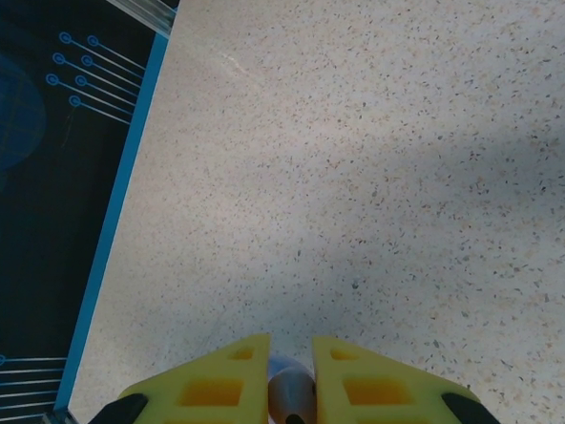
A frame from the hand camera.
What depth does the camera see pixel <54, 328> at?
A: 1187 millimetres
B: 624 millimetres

B

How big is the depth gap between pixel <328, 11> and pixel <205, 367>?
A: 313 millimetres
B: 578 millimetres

A

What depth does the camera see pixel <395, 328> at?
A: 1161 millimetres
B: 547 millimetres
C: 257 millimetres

C

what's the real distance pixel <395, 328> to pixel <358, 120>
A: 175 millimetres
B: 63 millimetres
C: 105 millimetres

A

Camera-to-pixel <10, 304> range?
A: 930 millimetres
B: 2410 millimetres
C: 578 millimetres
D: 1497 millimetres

C

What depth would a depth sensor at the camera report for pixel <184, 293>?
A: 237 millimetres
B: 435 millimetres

B

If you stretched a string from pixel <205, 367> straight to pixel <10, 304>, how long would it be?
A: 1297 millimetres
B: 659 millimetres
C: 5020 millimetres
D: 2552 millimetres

B

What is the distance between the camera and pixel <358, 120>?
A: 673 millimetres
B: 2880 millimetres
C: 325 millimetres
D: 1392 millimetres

C

